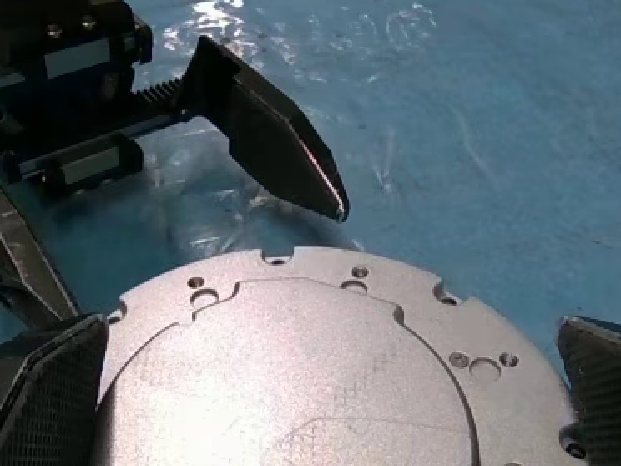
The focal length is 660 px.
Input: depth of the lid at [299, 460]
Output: 3.3 inches.
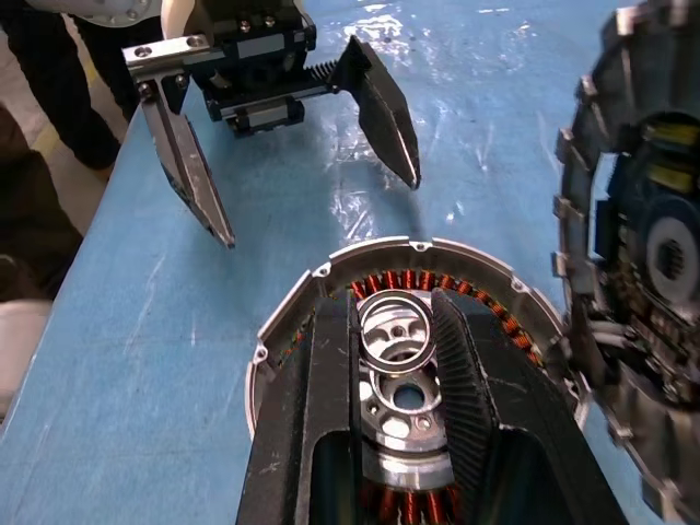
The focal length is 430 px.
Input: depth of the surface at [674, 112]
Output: 2.8 inches.
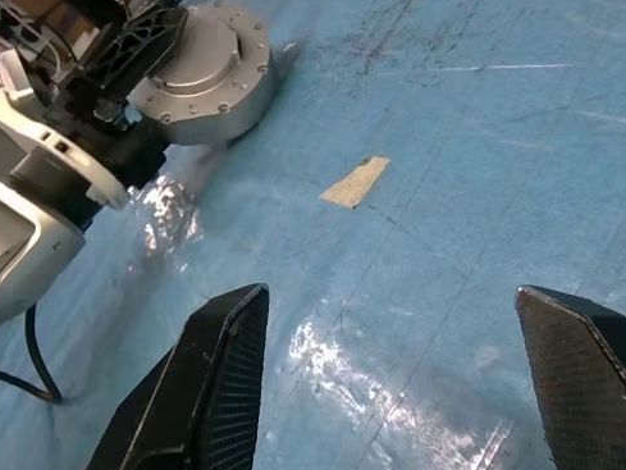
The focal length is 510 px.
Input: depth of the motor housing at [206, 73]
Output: 11.4 inches.
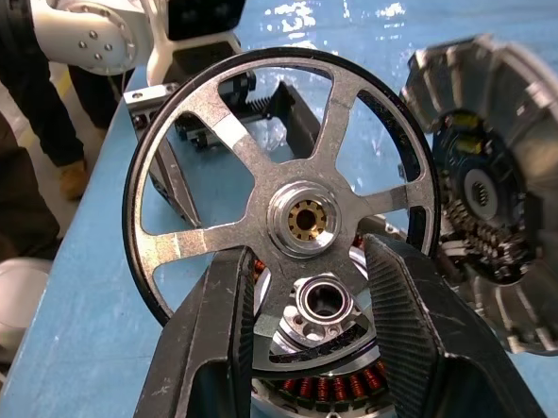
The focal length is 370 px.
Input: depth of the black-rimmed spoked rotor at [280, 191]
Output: 3.8 inches.
